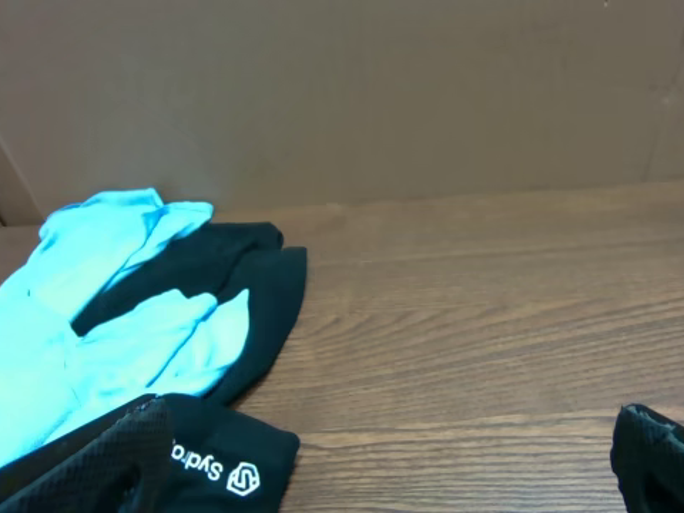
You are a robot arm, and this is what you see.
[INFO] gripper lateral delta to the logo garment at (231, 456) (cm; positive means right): -9.3
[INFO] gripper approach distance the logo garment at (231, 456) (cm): 11.4
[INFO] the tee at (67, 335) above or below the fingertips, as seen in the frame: above
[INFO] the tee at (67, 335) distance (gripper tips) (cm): 40.0
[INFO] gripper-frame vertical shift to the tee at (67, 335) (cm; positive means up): -15.5
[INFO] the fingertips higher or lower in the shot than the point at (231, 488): higher
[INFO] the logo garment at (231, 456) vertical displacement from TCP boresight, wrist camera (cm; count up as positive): -14.4
